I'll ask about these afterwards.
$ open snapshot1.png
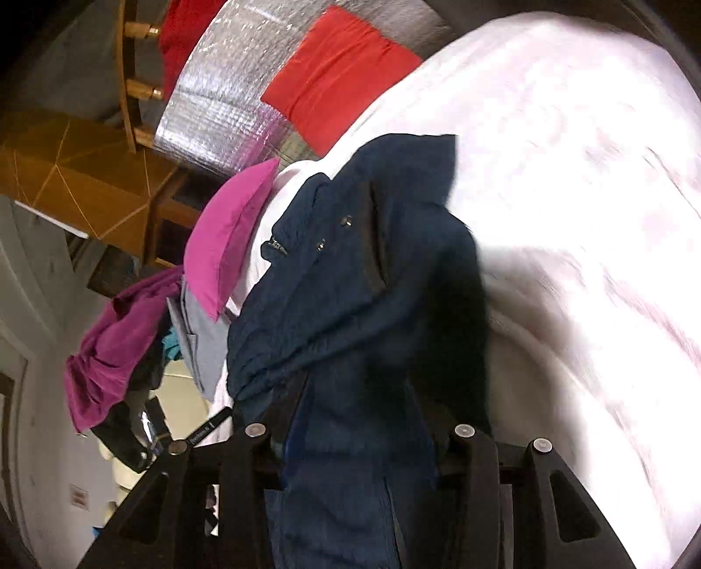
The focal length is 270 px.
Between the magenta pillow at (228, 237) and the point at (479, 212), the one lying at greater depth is the magenta pillow at (228, 237).
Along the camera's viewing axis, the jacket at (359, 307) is 21 cm out.
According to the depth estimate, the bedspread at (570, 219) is 11 cm from the camera.
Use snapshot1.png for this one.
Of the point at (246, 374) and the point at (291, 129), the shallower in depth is the point at (246, 374).
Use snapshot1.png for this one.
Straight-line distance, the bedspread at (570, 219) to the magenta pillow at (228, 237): 60 cm.
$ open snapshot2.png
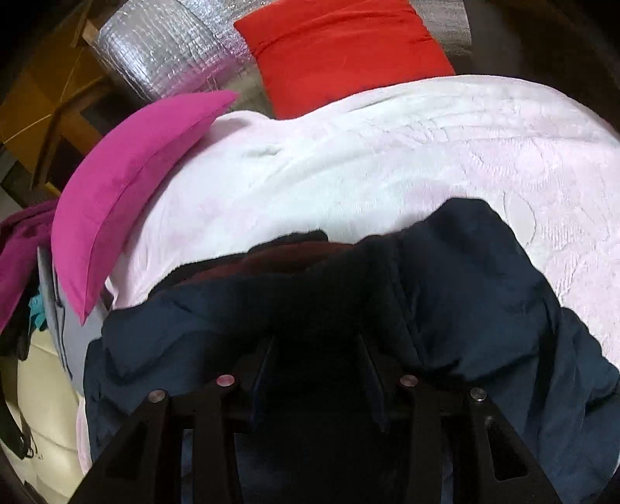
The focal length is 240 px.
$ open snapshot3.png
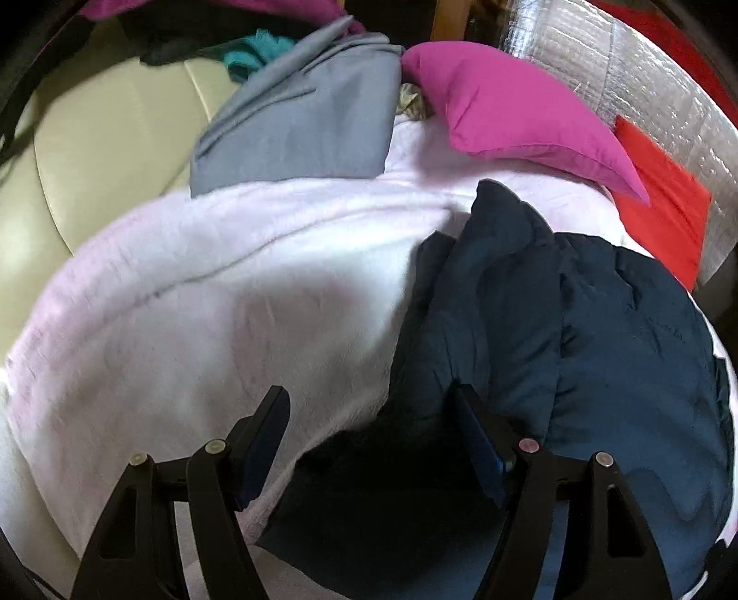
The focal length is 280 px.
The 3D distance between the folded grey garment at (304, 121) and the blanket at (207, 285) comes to 25 cm.
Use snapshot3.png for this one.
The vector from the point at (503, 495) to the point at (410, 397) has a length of 6 cm.
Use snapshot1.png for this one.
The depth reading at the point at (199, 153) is 80 cm.
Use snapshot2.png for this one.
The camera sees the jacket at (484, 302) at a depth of 9 cm.
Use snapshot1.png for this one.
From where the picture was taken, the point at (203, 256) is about 56 cm away.
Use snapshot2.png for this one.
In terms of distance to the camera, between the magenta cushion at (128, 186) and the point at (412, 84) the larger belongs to the point at (412, 84).
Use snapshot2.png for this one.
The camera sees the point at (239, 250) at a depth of 24 cm.
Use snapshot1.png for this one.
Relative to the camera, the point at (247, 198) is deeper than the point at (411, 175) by 32 cm.
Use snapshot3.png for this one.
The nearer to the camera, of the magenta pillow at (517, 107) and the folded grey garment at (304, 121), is the magenta pillow.
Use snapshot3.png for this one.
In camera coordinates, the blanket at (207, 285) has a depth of 20 cm.
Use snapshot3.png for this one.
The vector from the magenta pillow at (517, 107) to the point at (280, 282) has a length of 31 cm.
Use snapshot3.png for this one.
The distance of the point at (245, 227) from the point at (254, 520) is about 24 cm.
